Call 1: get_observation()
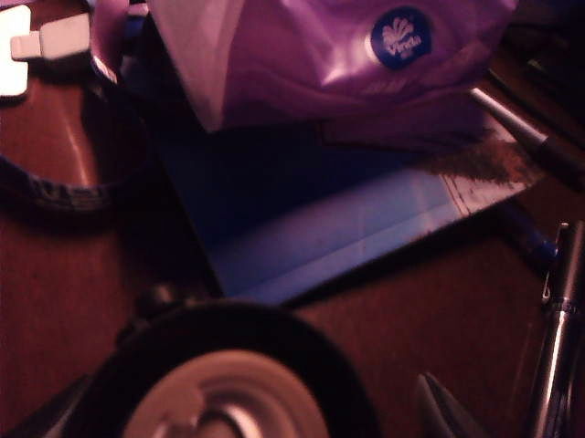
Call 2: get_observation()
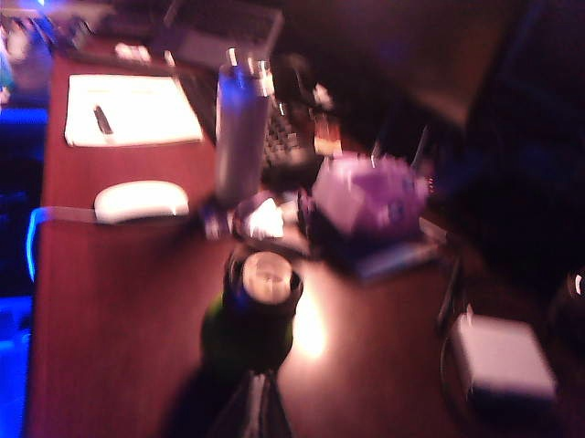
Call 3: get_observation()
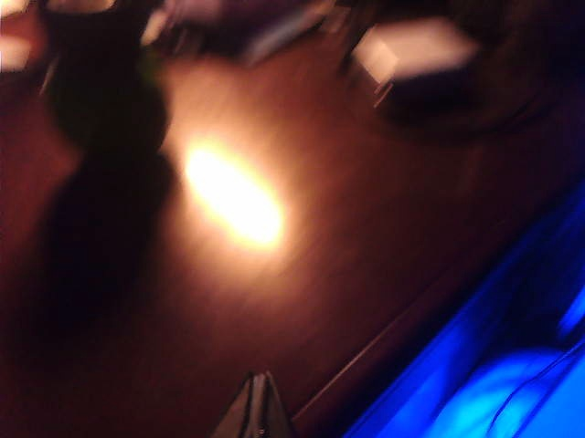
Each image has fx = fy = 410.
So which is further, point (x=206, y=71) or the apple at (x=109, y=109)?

point (x=206, y=71)

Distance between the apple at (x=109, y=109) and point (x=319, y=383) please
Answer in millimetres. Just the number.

210

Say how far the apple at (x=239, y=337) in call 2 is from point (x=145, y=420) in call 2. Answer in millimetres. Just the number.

100

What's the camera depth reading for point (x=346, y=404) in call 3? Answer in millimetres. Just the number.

173

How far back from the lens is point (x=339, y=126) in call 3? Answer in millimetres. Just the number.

335

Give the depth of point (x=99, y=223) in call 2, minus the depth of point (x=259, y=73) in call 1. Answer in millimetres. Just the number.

395

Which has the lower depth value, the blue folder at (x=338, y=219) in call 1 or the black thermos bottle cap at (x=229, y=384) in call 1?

black thermos bottle cap

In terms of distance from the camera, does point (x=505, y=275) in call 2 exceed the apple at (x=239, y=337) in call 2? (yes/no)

Yes.

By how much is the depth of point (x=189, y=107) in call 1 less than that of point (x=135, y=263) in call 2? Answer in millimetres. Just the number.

312

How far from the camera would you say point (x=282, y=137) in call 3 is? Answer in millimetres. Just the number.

327

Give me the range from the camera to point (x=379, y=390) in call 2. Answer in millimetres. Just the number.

384

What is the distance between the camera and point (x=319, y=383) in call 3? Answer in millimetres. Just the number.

178

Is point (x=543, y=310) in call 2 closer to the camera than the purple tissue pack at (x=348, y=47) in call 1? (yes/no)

No.

